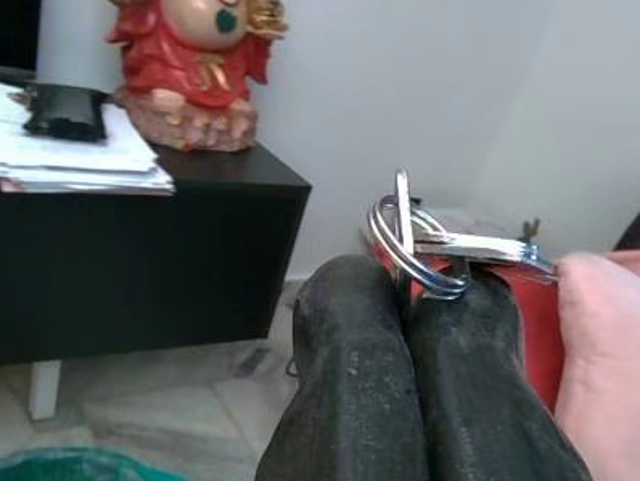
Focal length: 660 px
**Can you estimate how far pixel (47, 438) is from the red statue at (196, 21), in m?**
0.817 m

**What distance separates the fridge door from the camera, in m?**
no fridge door in view

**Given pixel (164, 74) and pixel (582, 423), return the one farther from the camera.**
pixel (164, 74)

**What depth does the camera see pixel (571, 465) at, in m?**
0.058 m

